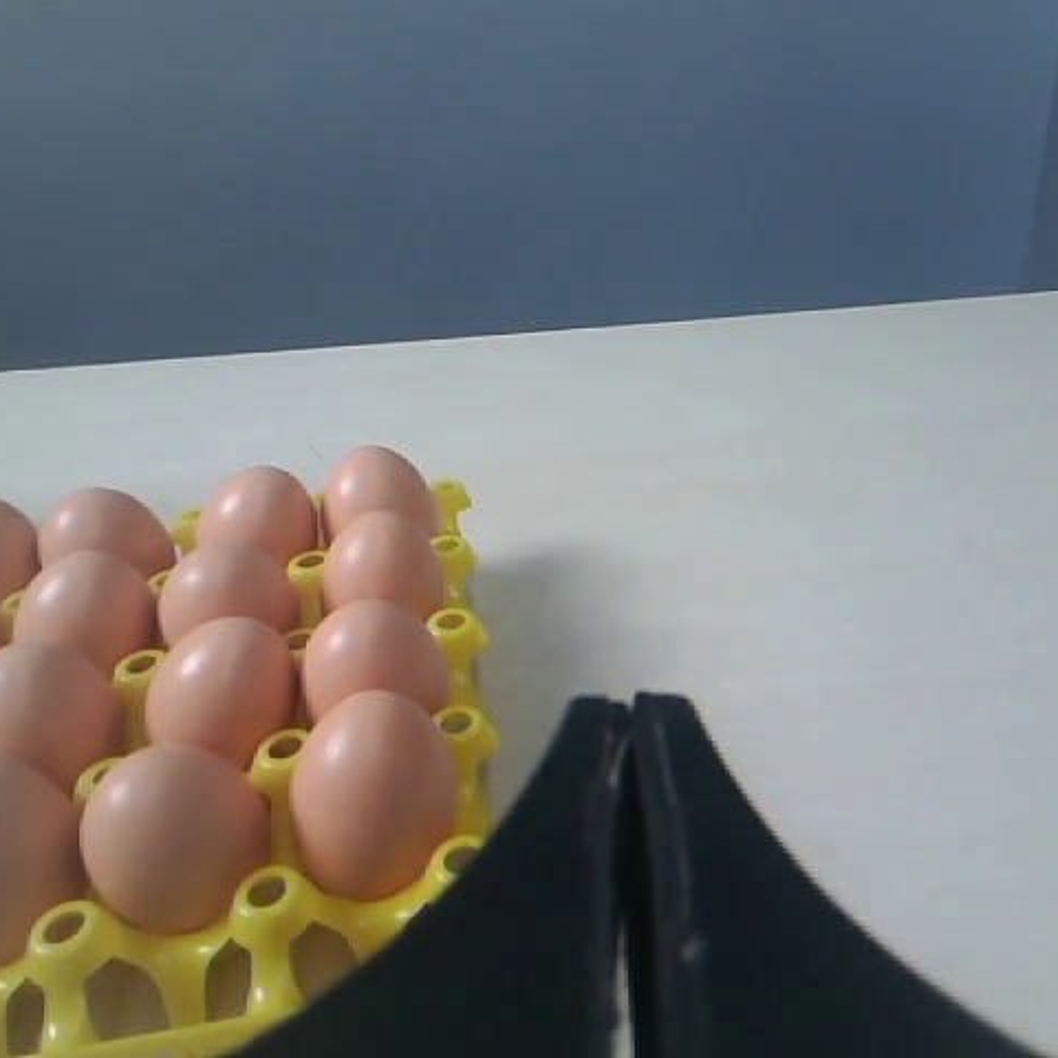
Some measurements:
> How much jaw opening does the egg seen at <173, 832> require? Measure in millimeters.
43
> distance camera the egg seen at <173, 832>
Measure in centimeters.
26.9
